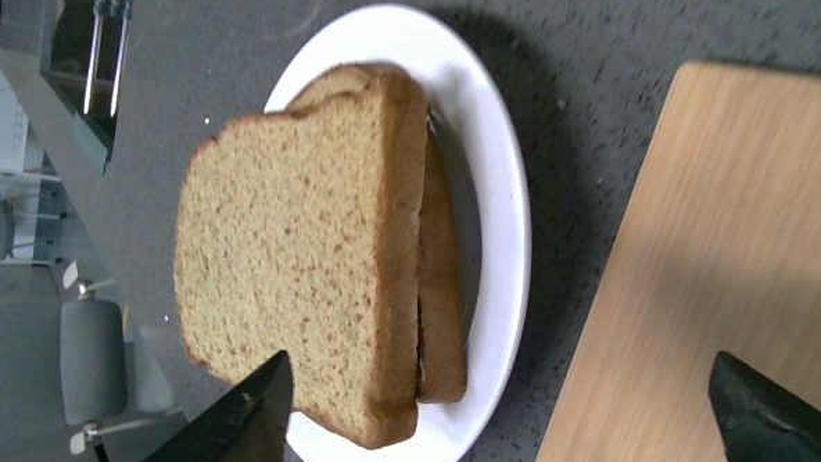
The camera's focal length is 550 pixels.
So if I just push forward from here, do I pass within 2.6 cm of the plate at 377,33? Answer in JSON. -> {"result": false}
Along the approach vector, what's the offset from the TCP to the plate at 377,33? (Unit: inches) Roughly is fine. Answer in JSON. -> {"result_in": 6}
